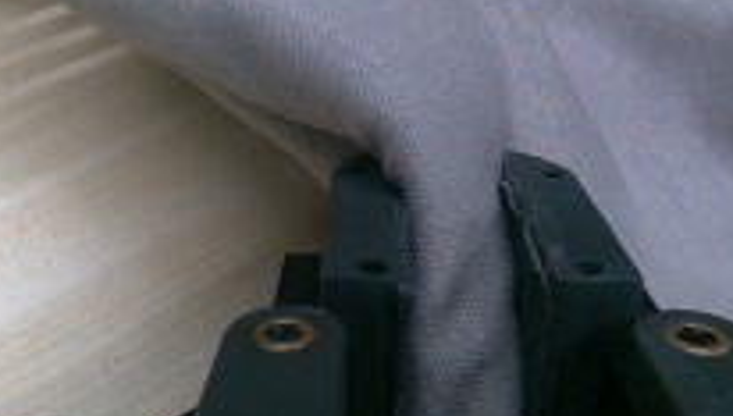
1. Check whether the distance from the camera to the spot at (250, 97) is below 0.2m. Yes or no?
yes
2. Check whether the distance from the camera to the spot at (457, 261) is below 0.19m. Yes or no?
yes
3. Check whether the distance from the camera to the spot at (514, 158) is below 0.082m. Yes or no?
no
4. Check whether the distance from the camera to the spot at (403, 360) is below 0.04m. Yes or no?
no
5. Check whether the distance from the camera to the spot at (403, 101) is below 0.07m. Yes or no?
no
6. Check whether the distance from the camera to the spot at (250, 346) is below 0.092m. Yes or no?
yes
7. how far apart the spot at (403, 101) and the spot at (514, 158)
I need it in metres.
~0.017m
8. Need depth of the spot at (304, 55) from the camera. I need it in metres.
Roughly 0.099m from the viewpoint.
